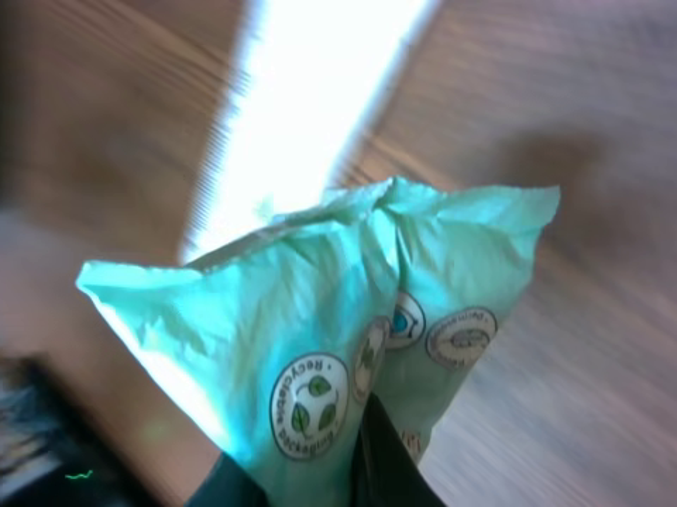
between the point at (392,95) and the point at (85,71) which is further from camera The point at (85,71)
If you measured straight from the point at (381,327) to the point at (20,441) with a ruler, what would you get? 0.500m
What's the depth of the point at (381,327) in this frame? 0.081m
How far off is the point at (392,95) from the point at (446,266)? 0.145m
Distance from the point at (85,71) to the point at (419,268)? 0.354m
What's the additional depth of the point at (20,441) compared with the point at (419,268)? 0.339m
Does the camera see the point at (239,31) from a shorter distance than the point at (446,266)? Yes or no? No
